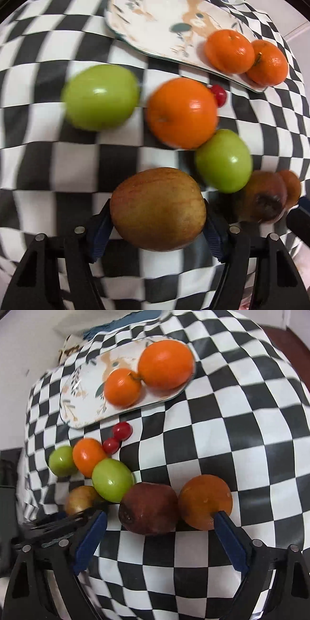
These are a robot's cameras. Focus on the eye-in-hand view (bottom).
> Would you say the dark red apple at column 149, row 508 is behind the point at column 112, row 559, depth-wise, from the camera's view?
no
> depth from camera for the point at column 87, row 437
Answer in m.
0.246m
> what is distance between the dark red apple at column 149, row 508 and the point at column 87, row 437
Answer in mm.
187mm
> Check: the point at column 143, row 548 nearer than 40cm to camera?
yes
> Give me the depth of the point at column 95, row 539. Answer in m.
0.086m
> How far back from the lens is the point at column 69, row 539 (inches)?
2.8in
